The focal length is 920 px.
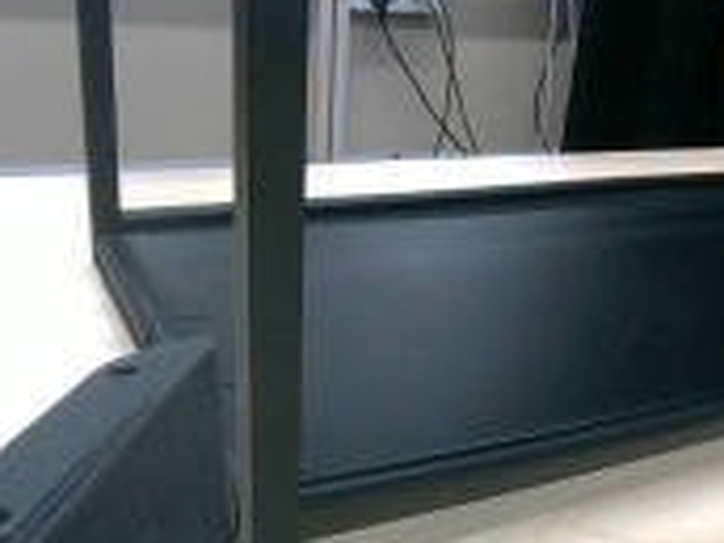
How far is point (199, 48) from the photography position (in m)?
1.522

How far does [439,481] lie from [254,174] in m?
0.108

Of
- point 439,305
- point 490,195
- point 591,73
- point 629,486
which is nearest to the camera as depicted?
point 629,486

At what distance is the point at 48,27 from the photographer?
4.684 ft

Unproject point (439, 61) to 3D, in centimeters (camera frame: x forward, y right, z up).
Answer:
(177.1, 15.4, 40.1)

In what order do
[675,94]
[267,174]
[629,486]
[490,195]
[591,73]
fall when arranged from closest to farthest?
1. [267,174]
2. [629,486]
3. [490,195]
4. [675,94]
5. [591,73]

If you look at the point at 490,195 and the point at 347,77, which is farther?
the point at 347,77

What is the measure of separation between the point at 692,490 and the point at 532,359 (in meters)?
0.077

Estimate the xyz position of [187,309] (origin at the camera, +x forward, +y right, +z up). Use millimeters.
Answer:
(363, -64, -15)

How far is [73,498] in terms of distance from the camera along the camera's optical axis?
0.069 meters

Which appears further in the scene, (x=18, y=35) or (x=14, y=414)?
(x=18, y=35)

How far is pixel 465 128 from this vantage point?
1844 millimetres

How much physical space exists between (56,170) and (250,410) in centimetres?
136.8

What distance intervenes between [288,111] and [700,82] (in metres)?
1.359

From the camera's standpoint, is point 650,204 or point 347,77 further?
point 347,77

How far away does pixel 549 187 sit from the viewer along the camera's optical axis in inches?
21.52

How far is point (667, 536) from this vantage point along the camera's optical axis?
0.256 metres

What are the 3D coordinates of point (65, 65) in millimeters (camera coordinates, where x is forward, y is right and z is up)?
(1454, -426, 302)

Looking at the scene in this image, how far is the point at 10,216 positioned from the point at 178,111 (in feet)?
3.589

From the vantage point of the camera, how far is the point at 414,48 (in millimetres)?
1737

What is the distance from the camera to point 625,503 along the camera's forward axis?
273 millimetres

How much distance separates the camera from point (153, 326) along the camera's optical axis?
34.5 centimetres

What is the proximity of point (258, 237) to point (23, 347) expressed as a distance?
7.23 inches
